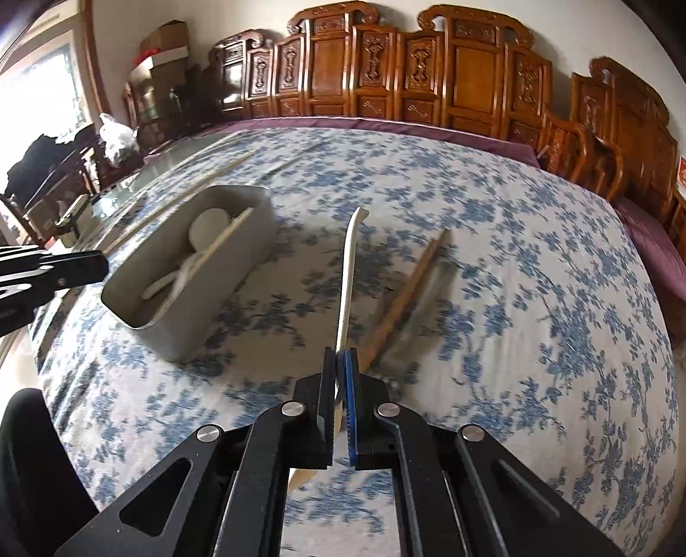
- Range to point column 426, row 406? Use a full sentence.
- The estimated depth of point column 426, row 406 from the camera is 6.6 inches.
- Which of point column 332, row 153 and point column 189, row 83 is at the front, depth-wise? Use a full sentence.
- Of point column 332, row 153 and point column 189, row 83, the lower depth value goes to point column 332, row 153.
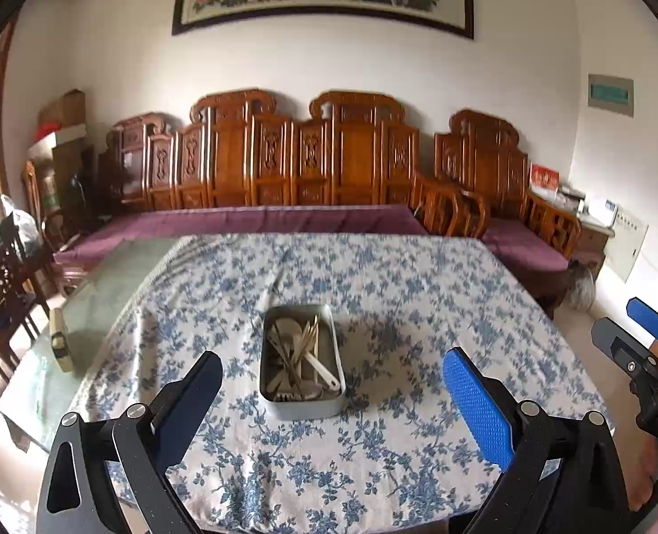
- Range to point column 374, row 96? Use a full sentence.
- The estimated depth of point column 374, row 96 from the camera is 50.3 inches.
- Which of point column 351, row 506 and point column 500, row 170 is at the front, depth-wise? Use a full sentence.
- Of point column 351, row 506 and point column 500, row 170, the lower depth value goes to point column 351, row 506.
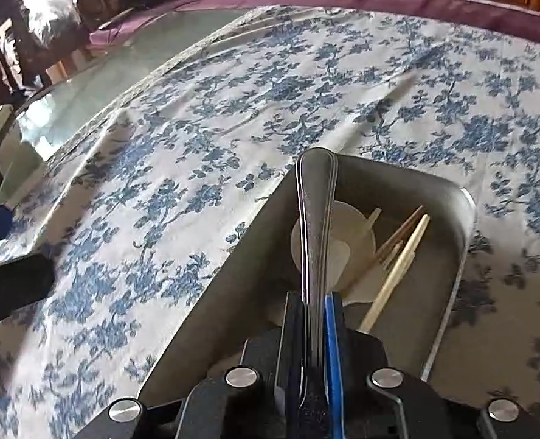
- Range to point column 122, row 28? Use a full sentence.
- The estimated depth of point column 122, row 28 from the camera is 47.1 inches.
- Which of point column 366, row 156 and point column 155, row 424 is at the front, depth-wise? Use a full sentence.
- Of point column 366, row 156 and point column 155, row 424, the lower depth value goes to point column 155, row 424.
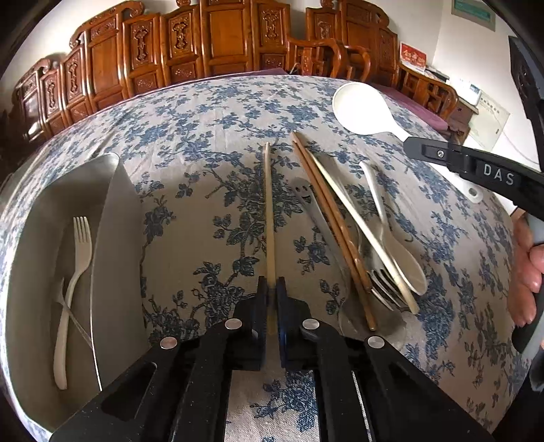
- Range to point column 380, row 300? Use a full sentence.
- The estimated depth of point column 380, row 300 from the camera is 4.7 inches.
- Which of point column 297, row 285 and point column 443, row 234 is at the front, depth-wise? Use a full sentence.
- Of point column 297, row 285 and point column 443, row 234, the lower depth value goes to point column 297, row 285.
